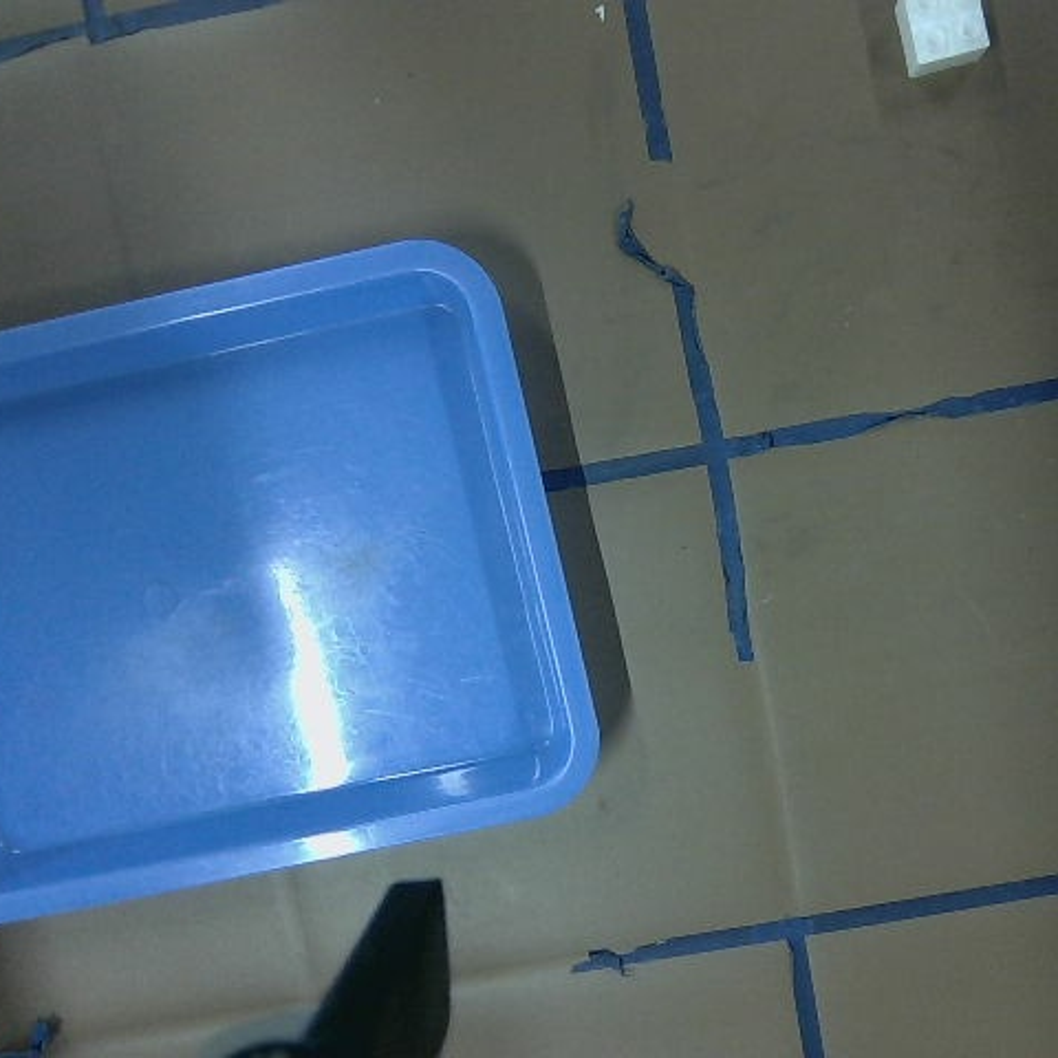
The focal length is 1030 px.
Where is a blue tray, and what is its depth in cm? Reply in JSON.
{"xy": [272, 627], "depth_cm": 49.4}
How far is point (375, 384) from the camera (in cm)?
47.9
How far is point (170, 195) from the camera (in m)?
0.471
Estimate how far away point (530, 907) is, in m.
0.509
